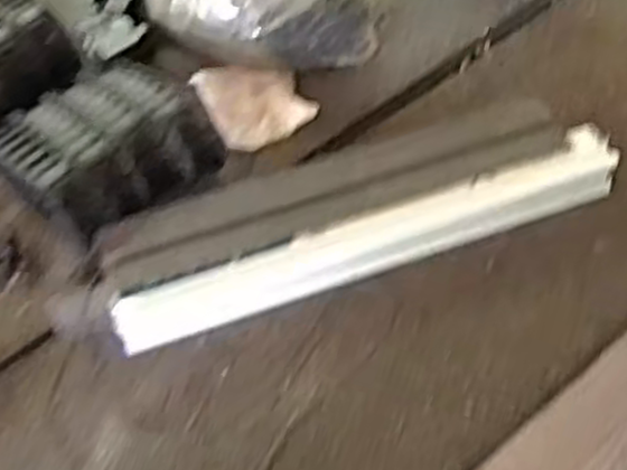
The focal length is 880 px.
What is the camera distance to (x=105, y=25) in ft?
2.666

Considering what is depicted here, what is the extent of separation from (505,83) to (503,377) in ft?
0.974

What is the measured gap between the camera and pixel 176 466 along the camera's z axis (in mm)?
582

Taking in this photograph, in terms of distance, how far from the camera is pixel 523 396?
1.942ft

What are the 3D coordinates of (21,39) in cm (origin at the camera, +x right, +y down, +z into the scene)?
(-23.9, -16.1, 74.6)

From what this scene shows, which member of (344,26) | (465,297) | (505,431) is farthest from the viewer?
(344,26)

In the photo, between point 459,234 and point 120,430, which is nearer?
point 120,430

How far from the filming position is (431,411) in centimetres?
58.7

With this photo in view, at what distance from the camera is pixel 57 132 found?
68.6cm

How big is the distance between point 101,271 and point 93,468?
0.138 meters

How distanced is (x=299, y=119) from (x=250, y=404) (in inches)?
10.26

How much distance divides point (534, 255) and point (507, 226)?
0.031m

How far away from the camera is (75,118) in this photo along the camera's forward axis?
69.8 cm

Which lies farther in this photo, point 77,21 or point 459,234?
point 77,21

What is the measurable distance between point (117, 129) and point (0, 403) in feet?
0.696

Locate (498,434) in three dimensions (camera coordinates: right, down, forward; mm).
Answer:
(124, 133, 580)

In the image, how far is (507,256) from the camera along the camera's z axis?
66.0 cm

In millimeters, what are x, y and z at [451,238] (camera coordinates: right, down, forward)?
(105, 3, 659)

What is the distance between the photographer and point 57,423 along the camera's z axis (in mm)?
608

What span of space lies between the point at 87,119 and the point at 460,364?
340mm

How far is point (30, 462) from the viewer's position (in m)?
0.592

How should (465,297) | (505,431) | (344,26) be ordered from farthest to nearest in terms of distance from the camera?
1. (344,26)
2. (465,297)
3. (505,431)

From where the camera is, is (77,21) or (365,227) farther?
(77,21)
